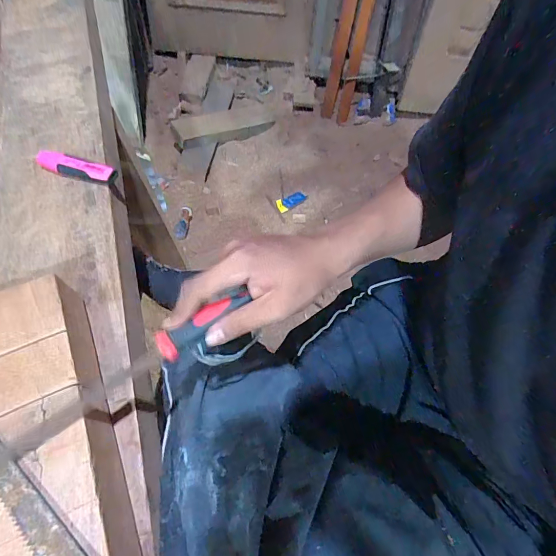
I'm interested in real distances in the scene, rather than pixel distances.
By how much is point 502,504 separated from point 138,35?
1810 mm

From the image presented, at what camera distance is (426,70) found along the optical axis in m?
1.480

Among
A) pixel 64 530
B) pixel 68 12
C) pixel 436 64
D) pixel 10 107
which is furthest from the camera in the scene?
pixel 436 64

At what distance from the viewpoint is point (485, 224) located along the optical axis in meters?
0.437

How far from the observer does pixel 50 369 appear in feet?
1.005

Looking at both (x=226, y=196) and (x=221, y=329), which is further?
(x=226, y=196)

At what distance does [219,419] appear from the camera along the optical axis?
36.0 cm

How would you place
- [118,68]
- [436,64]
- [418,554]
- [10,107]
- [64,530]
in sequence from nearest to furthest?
1. [64,530]
2. [418,554]
3. [10,107]
4. [118,68]
5. [436,64]

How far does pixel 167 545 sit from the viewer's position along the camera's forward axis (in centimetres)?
29.5

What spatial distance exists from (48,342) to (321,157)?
1.403 meters

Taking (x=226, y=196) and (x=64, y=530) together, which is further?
(x=226, y=196)

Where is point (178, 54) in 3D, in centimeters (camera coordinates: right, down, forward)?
(-46.2, -103.6, 171.2)

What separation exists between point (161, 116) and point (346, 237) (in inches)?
62.81

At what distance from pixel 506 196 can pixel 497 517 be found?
327 mm

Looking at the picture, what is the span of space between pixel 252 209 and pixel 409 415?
108.9cm

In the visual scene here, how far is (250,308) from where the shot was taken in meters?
0.304

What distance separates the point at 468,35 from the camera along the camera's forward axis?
1.397m

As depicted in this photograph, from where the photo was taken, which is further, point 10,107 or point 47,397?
point 10,107

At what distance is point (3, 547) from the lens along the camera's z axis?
0.249 m

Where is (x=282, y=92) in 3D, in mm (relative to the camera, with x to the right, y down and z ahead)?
(21, -835, 1657)

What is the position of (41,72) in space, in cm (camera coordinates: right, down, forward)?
(-35.9, -31.2, 56.1)

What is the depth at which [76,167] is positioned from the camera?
46.5 cm

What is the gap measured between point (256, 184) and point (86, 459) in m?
1.279
